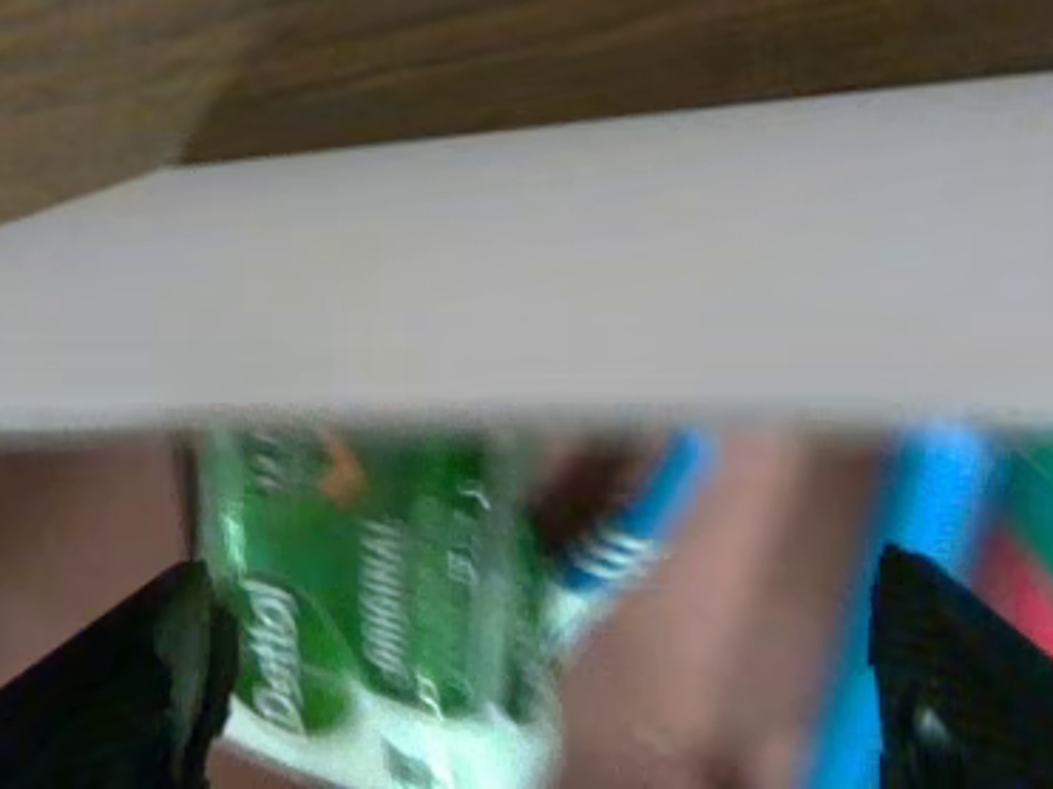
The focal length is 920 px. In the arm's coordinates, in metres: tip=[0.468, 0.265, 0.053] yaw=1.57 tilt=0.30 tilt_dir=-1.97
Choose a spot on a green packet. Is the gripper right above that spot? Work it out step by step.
Green packet: at (361, 532)
Where the gripper would land: (598, 407)
Gap right in the picture: about -0.024 m
Gap up in the picture: about -0.006 m
Picture right, in the arm's axes = (cos(yaw), sin(yaw)) = (cos(1.57), sin(1.57)) = (0.001, 1.000)
Picture up, in the arm's axes = (-sin(yaw), cos(yaw)) = (-1.000, 0.001)
Move = gap right * picture right + gap up * picture up = -0.024 * (0.001, 1.000) + (-0.006) * (-1.000, 0.001) = (0.006, -0.024) m
Goal = tip + move = (0.468, 0.265) + (0.006, -0.024) = (0.474, 0.241) m
Distance to move = sqrt(0.006^2 + (-0.024)^2) = 0.025 m
Lined up (within 0.02 m)? 0.025 >= 0.02, so no
